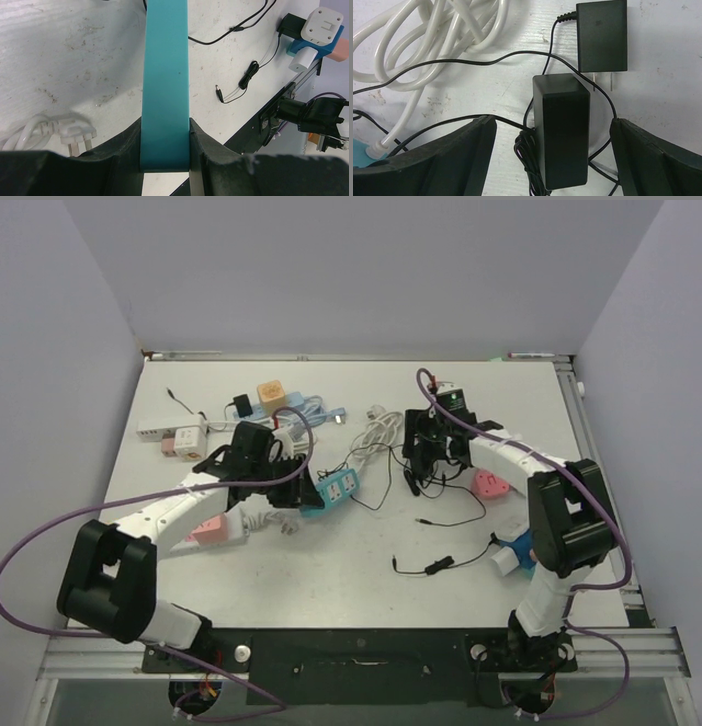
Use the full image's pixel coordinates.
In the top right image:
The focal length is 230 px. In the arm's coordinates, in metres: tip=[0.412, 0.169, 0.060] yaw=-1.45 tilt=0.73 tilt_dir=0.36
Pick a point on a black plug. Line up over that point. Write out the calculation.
Black plug: at (562, 141)
Going straight down, the gripper lands at: (552, 121)
Gap right in the picture ~ 0.006 m
Gap up in the picture ~ -0.013 m
Picture right, in the arm's axes = (cos(yaw), sin(yaw)) = (cos(-1.45), sin(-1.45)) = (0.121, -0.993)
Picture up, in the arm's axes = (-sin(yaw), cos(yaw)) = (0.993, 0.121)
Move = gap right * picture right + gap up * picture up = 0.006 * (0.121, -0.993) + (-0.013) * (0.993, 0.121) = (-0.012, -0.008) m
Goal = tip + move = (0.412, 0.169) + (-0.012, -0.008) = (0.400, 0.161) m
Length of the move = sqrt((-0.012)**2 + (-0.008)**2) = 0.014 m
Lined up before the move (within 0.02 m)? 0.014 < 0.02, so yes
